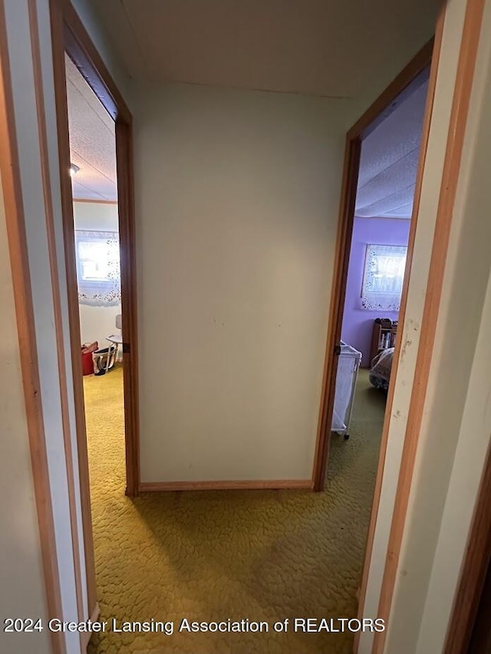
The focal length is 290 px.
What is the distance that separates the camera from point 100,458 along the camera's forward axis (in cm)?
219

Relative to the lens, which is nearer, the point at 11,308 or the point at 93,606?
the point at 11,308

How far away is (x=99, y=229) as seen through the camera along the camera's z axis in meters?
4.01

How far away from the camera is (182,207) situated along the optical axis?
1612mm

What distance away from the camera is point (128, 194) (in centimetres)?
154

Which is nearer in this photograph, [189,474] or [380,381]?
[189,474]

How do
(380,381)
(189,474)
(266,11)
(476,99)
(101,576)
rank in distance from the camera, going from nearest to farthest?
(476,99)
(266,11)
(101,576)
(189,474)
(380,381)

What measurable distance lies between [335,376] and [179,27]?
185 cm

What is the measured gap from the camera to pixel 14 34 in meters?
0.66

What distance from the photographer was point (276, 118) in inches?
62.0

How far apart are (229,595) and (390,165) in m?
3.04

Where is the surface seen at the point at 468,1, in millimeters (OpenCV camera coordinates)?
(519, -757, 675)

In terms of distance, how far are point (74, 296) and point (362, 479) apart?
2.16m

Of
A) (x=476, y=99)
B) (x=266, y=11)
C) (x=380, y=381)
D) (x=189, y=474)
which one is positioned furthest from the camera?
(x=380, y=381)

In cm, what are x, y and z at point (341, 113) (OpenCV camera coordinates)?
(53, -117, 160)

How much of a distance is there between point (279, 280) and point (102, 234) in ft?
10.8

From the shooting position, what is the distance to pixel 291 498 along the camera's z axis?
1899mm

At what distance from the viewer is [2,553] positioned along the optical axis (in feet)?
2.51

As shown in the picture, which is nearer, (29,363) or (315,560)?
(29,363)

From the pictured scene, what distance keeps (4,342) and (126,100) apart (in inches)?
55.6

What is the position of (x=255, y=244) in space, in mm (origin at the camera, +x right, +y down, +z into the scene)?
(56, -479, 1692)

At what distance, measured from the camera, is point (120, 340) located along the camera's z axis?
3916 millimetres

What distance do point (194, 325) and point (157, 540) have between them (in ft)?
3.90
